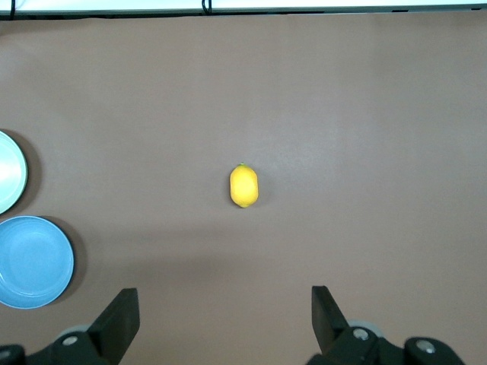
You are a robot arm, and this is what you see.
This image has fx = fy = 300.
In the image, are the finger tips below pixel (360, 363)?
No.
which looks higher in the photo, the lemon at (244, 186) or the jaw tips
In the photo, the lemon at (244, 186) appears higher than the jaw tips.
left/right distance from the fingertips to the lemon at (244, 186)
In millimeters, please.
Roughly 13 millimeters right.
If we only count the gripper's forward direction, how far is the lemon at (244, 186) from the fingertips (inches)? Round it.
About 17 inches.
